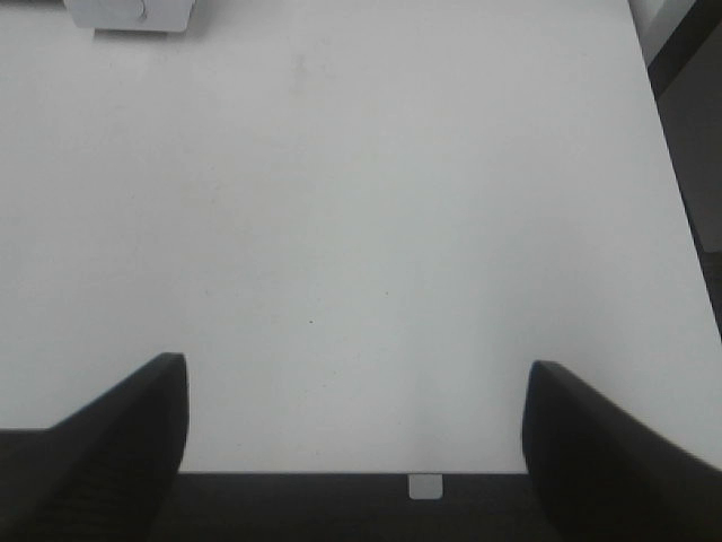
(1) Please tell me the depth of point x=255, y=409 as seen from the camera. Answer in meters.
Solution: 0.363 meters
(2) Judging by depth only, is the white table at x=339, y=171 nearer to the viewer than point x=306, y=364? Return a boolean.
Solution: false
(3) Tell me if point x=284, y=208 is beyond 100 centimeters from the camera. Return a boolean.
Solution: false
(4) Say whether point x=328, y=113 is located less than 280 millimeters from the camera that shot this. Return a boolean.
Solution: false
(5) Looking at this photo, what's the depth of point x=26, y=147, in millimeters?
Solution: 440 millimeters
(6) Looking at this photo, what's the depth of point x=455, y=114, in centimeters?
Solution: 46.9 centimeters
